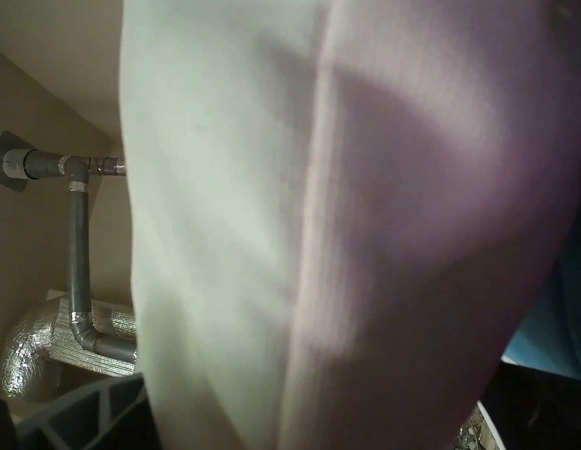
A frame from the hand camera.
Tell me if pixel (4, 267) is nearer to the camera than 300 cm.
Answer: Yes.
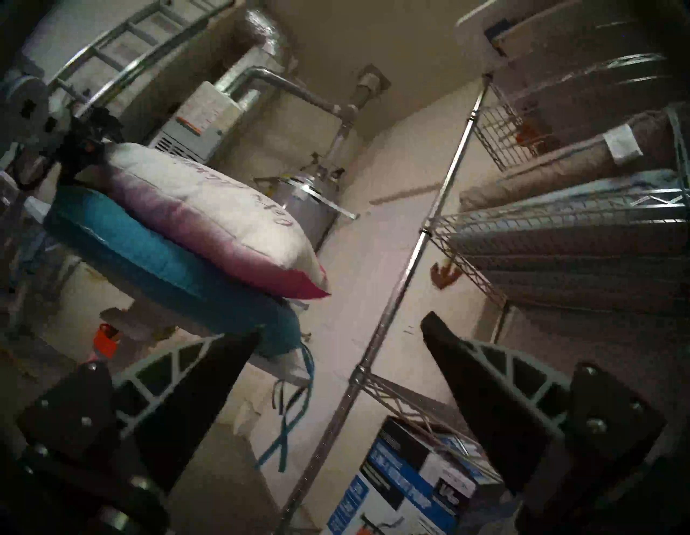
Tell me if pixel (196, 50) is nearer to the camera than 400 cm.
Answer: Yes.
